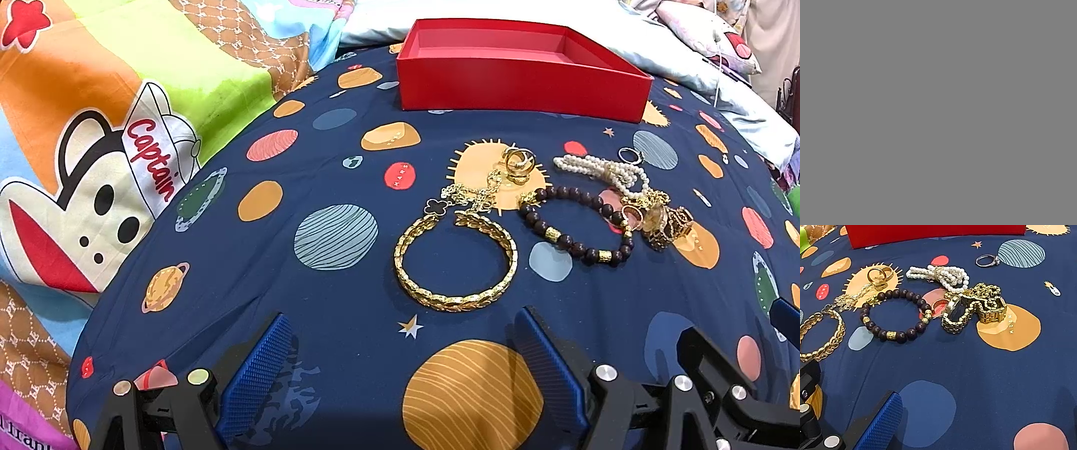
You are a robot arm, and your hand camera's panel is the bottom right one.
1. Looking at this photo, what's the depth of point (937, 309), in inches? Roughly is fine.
Estimated at 7 inches.
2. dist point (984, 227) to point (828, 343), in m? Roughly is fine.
Just about 0.21 metres.
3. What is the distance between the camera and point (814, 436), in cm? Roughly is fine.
That's 10 centimetres.
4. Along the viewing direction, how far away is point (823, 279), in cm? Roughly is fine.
Estimated at 27 centimetres.
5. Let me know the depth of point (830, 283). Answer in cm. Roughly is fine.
25 centimetres from the camera.
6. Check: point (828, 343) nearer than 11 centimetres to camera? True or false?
false
